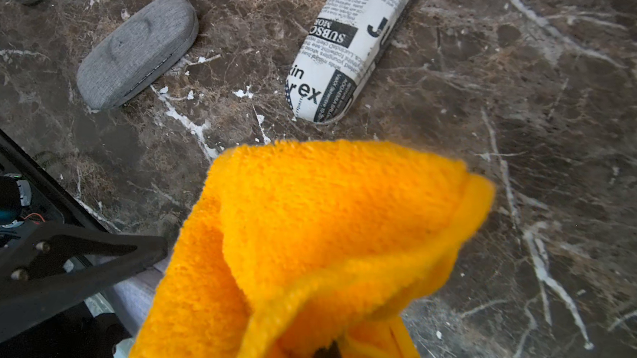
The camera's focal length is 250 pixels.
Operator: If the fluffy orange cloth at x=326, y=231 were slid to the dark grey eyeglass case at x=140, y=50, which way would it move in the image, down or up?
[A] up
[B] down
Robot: [A] up
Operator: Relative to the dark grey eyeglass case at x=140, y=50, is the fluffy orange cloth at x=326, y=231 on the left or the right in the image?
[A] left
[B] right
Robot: [B] right
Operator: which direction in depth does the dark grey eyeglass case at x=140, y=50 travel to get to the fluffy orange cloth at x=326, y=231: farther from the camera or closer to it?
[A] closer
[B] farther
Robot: [A] closer
